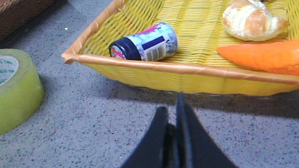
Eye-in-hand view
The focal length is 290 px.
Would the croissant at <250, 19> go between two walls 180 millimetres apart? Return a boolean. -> true
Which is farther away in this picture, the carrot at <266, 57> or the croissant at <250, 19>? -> croissant
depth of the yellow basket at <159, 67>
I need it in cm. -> 29.8
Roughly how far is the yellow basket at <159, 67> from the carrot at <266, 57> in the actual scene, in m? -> 0.117
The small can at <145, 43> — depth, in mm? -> 363
